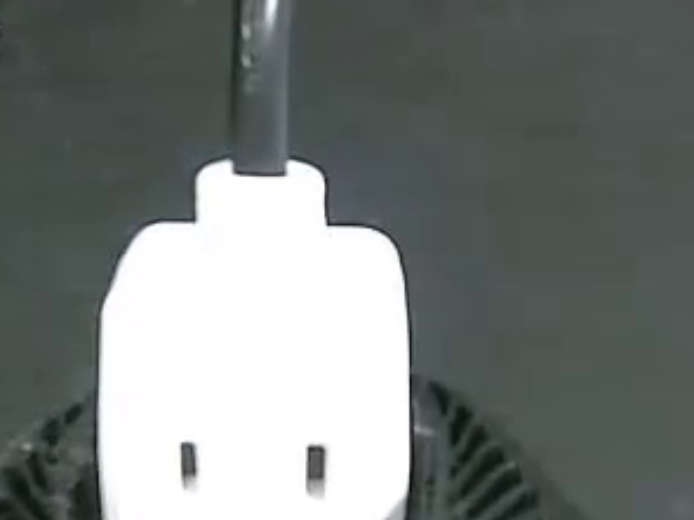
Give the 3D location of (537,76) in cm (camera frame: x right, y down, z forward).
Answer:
(4.9, -4.7, 27.6)

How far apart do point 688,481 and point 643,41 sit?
149mm

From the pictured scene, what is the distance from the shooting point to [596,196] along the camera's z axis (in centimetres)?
29.7

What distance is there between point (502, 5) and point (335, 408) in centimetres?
17.8

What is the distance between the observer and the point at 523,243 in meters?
0.291

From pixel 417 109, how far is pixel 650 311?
10.7 centimetres

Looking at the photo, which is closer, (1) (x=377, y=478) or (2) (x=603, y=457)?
(1) (x=377, y=478)

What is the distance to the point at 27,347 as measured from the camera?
0.234m

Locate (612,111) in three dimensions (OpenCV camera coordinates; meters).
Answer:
(0.071, -0.040, 0.290)

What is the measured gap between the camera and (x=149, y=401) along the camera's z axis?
108mm

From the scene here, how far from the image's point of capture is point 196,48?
0.232 metres

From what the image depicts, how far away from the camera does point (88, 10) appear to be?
0.219 metres

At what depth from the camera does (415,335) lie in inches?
11.15

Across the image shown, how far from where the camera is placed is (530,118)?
0.279 m

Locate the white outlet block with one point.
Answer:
[252, 340]

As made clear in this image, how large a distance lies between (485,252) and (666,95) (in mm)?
68

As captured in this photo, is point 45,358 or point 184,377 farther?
point 45,358

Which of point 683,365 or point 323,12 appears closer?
point 323,12
